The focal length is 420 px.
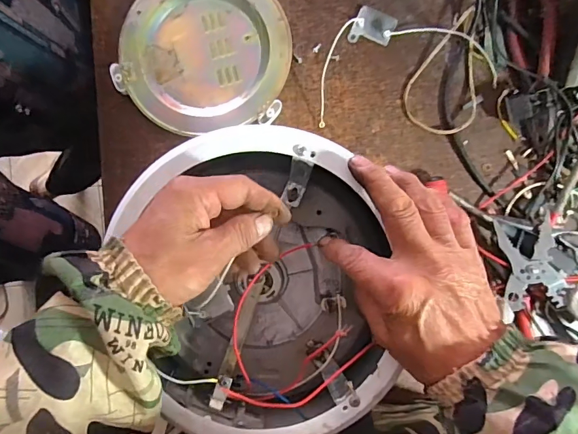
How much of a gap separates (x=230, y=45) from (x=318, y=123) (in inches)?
5.64

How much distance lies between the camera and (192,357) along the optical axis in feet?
1.22

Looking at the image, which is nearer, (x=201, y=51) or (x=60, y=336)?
(x=60, y=336)

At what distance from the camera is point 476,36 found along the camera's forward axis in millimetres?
533

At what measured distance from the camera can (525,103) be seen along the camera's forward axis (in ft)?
1.65

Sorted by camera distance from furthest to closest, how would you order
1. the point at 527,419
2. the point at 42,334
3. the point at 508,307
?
the point at 508,307 > the point at 527,419 > the point at 42,334

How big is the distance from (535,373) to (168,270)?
8.95 inches

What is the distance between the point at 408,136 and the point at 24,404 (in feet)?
1.54

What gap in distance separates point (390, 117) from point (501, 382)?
351mm

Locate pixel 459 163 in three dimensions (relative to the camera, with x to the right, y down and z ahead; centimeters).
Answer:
(19.9, -6.3, 52.4)

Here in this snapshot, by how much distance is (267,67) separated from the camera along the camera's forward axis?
1.687ft

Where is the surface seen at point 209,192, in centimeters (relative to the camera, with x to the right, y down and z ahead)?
(-5.3, -1.6, 27.2)

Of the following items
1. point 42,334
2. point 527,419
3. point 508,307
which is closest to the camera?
point 42,334

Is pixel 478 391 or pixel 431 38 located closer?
pixel 478 391

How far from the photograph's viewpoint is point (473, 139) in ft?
1.73

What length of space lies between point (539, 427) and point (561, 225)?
34.5 cm

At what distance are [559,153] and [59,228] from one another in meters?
0.55

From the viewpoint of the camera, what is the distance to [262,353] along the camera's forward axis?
0.38 m

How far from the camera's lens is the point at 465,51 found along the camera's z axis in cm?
52.7

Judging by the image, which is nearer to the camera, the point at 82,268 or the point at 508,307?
the point at 82,268

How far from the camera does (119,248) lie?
24.5 cm

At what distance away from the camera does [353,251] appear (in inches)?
12.16

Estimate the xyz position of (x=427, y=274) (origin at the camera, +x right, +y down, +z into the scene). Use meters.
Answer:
(0.088, 0.037, 0.278)
